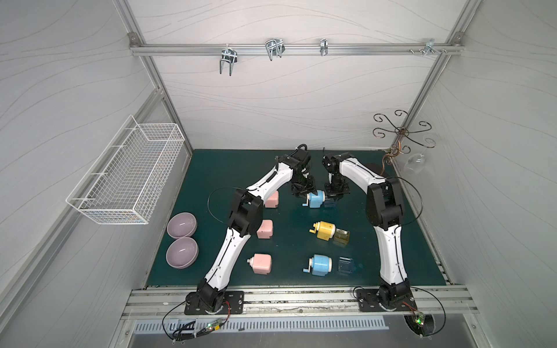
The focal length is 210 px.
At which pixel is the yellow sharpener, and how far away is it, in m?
(325, 230), 0.851 m
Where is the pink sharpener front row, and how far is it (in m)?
(261, 263), 0.772 m
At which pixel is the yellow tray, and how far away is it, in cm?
(341, 237), 90.7 cm
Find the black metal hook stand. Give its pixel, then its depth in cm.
(403, 133), 86.4 cm
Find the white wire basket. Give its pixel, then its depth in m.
(126, 184), 0.697 m
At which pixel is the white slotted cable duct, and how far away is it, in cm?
(164, 327), 65.7 cm
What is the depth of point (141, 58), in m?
0.84
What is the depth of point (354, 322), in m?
0.72
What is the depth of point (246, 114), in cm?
109.2
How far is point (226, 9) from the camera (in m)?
0.75
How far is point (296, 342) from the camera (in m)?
0.68
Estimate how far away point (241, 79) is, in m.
0.92
